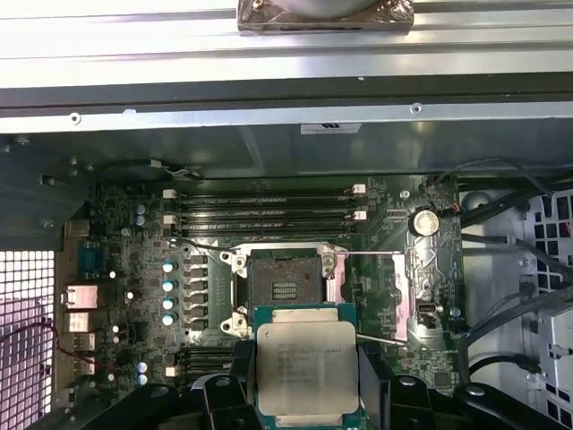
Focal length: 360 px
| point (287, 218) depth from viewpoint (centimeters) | 28.7 |
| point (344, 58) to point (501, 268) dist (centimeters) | 22.6 |
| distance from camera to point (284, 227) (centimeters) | 28.6 |
